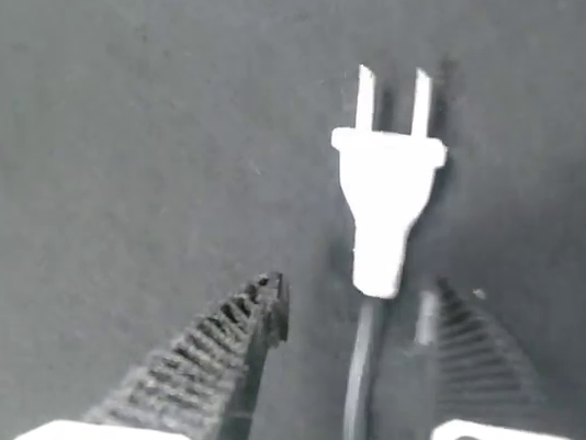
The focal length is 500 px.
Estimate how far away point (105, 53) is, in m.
0.139
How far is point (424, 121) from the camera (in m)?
0.119
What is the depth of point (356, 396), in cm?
13.6
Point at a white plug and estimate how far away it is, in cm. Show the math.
Location: (387, 168)
Opposite edges: (342, 187), (434, 173)
Apparent size = sqrt((434 - 342)^2 + (187 - 173)^2) = 93 px
Actual size: about 2.2 cm
Distance from the camera = focal length * actual size / apparent size = 500 * 2.2 / 93 = 11.8 cm
